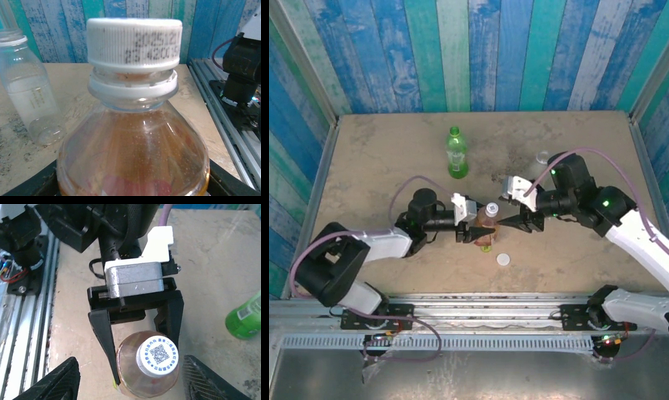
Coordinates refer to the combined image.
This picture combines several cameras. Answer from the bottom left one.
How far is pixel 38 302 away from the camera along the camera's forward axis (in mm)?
404

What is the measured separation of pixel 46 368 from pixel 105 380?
0.372 ft

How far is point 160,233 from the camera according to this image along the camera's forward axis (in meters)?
0.146

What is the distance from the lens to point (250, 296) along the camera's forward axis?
47.3cm

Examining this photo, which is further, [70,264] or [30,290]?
[70,264]

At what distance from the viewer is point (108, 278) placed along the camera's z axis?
0.445 ft

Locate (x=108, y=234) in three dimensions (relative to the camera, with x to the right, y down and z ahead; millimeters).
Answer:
(-28, -85, 226)

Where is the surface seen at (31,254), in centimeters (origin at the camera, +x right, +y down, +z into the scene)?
(-22.9, -10.9, 40.9)

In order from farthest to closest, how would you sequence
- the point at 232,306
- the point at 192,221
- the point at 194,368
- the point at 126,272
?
the point at 192,221 → the point at 232,306 → the point at 126,272 → the point at 194,368

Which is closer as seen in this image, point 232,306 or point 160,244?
point 160,244

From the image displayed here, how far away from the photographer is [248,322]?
35.6cm

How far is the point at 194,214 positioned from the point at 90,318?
0.631 meters

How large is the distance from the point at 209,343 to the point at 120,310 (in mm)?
274

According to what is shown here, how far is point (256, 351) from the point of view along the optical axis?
15.41 inches

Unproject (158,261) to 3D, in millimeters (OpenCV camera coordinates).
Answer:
(21, -30, 137)

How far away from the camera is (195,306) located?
43.8 cm

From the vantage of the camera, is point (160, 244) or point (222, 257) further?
point (222, 257)

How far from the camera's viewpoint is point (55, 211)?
21.5 cm

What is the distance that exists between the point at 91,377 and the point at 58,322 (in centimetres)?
13.7

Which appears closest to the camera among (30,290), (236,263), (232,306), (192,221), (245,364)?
(245,364)

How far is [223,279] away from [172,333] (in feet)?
1.247

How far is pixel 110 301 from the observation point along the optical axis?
0.200 m

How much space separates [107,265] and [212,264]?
1.527ft
